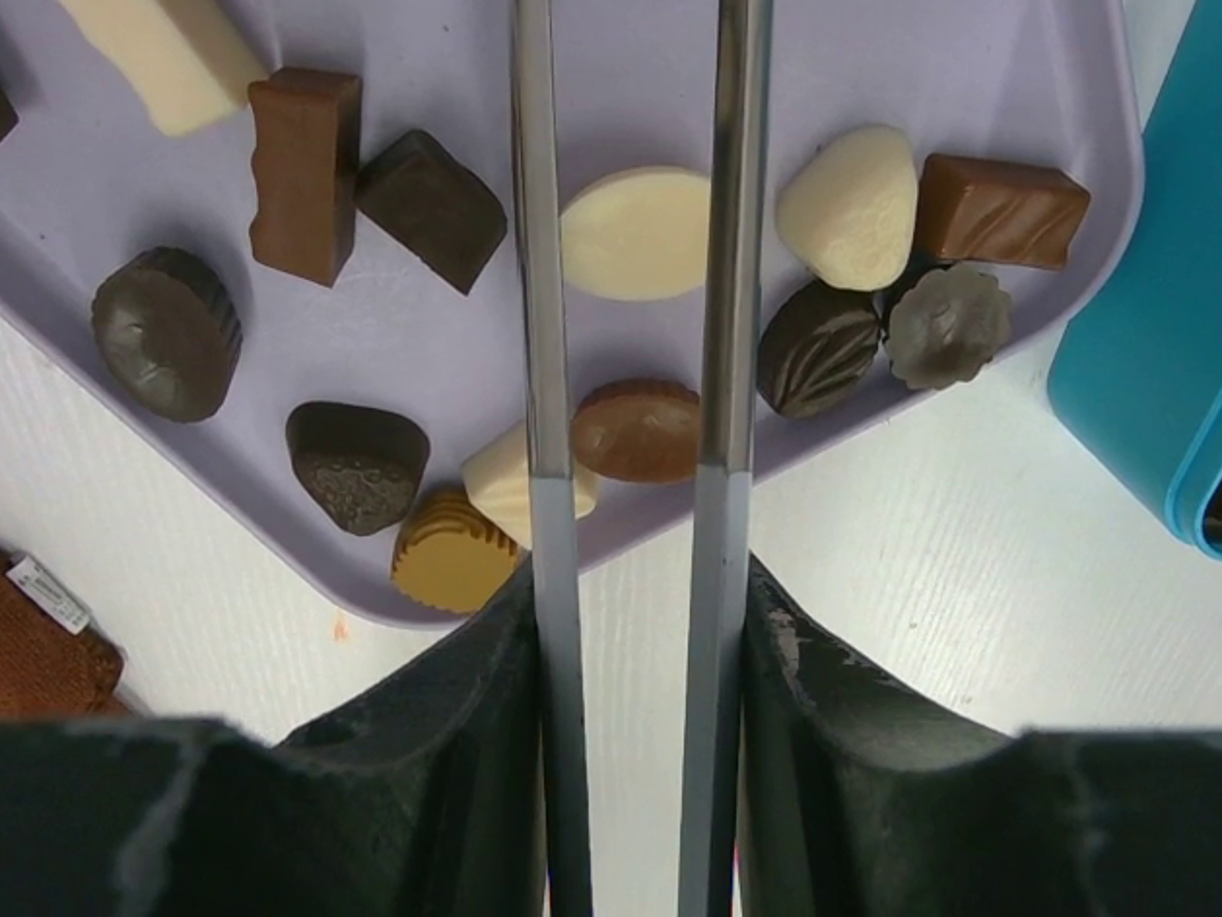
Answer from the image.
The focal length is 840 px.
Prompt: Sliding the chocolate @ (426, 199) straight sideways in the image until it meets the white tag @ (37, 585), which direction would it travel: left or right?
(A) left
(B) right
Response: A

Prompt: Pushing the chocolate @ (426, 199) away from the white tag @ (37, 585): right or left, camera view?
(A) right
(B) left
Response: A

